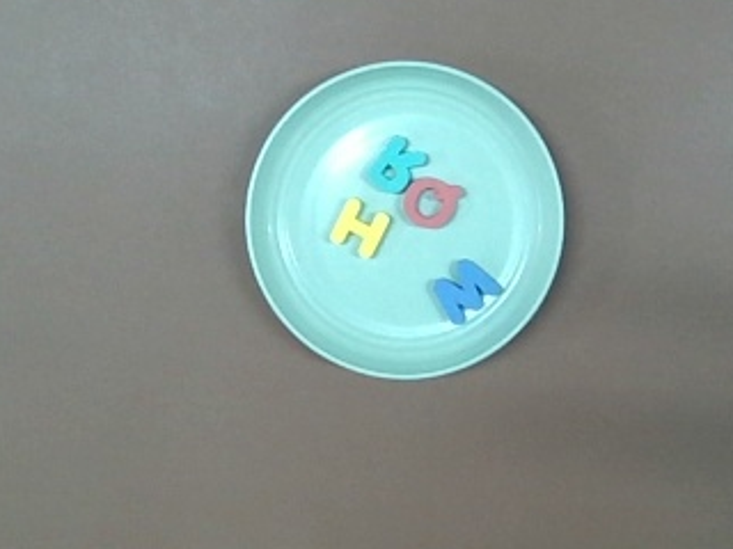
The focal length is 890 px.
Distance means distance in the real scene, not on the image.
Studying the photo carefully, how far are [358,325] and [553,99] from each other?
0.19 meters

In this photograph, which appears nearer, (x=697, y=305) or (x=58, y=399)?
(x=697, y=305)

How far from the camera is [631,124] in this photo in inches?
22.24

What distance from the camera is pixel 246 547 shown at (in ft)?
2.04

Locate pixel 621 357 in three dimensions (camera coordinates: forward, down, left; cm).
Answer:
(58.5, 5.6, -17.2)

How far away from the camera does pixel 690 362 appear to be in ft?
1.91

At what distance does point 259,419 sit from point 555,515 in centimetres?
21.4

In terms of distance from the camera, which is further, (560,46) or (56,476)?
(56,476)

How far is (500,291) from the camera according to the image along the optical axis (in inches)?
22.51

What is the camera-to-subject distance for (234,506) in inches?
24.30

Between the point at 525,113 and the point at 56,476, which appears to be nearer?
the point at 525,113

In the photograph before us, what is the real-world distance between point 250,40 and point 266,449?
27.1 centimetres

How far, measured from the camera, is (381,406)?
601mm

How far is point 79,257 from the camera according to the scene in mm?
600

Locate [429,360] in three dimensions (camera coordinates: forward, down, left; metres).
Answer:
(0.574, 0.056, -0.041)

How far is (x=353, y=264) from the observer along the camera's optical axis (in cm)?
58.3

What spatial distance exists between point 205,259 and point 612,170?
0.896 feet

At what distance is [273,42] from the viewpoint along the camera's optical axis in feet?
1.88

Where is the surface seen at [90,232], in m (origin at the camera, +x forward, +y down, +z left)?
(0.597, -0.027, 0.180)

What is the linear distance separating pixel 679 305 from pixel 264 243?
0.28 metres

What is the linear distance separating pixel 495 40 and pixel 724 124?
0.517 ft
